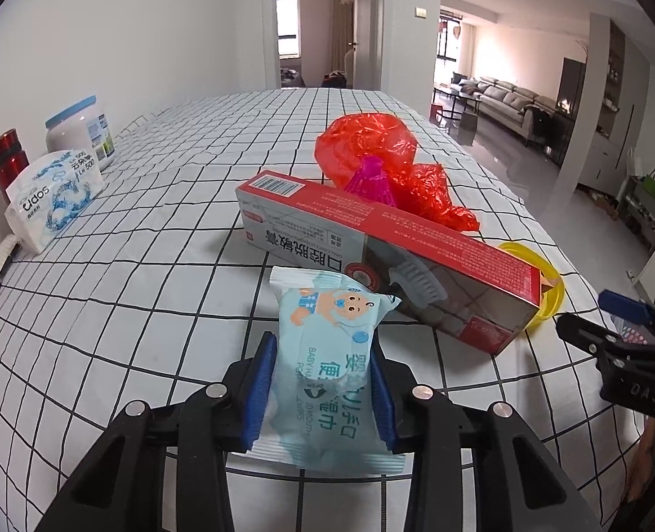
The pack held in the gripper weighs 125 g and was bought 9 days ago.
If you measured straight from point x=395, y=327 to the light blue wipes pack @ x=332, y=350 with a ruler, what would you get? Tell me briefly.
Approximately 7.6 cm.
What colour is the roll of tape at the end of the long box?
The roll is yellow.
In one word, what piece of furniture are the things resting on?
Table
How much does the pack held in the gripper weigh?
125 g
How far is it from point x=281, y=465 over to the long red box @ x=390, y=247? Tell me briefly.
The distance is about 12.8 cm.
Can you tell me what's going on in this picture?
A gripper is holding a small pack with a cartoon baby on it over a table that also has a long box, plastic bags and some containers, with a living area in the background.
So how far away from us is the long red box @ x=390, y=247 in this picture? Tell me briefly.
Depth: 14.7 cm.
